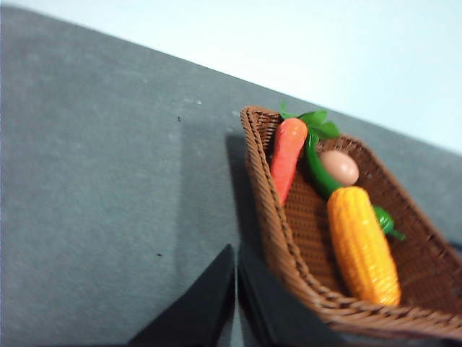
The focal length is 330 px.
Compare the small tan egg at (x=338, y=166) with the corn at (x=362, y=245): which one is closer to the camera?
corn
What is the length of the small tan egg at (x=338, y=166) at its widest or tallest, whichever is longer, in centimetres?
5.7
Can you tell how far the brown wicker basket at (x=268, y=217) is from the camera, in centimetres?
25.4
